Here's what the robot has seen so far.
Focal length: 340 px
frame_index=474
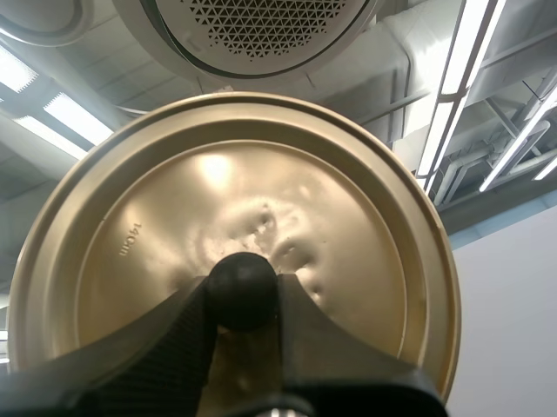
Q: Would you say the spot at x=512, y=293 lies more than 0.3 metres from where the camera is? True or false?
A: True.
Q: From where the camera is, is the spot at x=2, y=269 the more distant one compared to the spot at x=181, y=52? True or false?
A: True.
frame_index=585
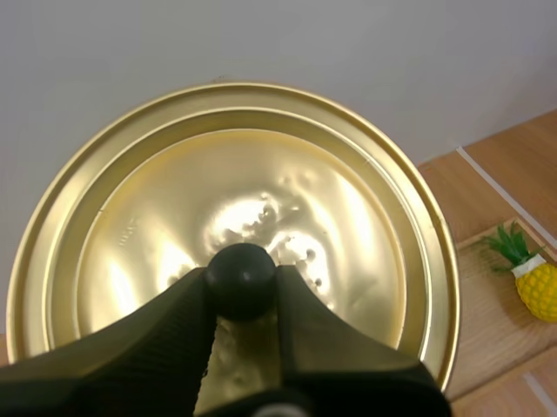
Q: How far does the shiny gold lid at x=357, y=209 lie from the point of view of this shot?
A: 0.15 metres.
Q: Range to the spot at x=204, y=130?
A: 0.15 metres.
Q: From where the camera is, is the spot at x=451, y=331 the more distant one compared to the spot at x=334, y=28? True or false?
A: False.
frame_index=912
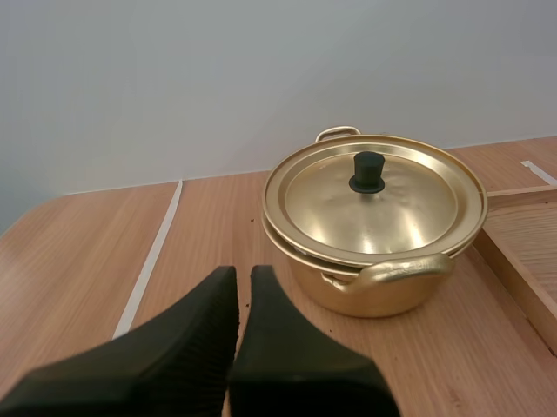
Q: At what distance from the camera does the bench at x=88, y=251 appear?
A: 0.38 metres.
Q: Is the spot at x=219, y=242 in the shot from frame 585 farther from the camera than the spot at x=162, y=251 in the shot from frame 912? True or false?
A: False.
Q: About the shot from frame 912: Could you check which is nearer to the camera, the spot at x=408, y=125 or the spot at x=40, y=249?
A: The spot at x=40, y=249.
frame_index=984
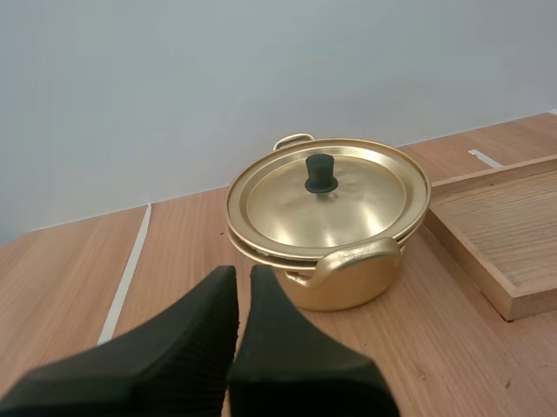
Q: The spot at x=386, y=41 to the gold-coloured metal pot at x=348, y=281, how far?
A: 0.34 metres.
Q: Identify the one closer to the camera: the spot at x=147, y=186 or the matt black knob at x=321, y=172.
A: The matt black knob at x=321, y=172.
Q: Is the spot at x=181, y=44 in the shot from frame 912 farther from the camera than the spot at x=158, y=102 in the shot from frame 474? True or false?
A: False.
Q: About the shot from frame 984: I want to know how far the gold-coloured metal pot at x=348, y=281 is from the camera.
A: 0.23 metres.
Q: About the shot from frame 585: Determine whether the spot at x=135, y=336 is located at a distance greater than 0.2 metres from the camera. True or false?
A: False.
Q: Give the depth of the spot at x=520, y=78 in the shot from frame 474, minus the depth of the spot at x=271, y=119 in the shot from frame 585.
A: 2.33 metres.
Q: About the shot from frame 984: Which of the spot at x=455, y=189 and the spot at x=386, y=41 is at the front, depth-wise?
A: The spot at x=455, y=189.
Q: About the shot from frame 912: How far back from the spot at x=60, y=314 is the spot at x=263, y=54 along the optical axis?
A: 0.10 metres.
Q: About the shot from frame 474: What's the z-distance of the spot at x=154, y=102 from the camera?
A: 2.32 metres.
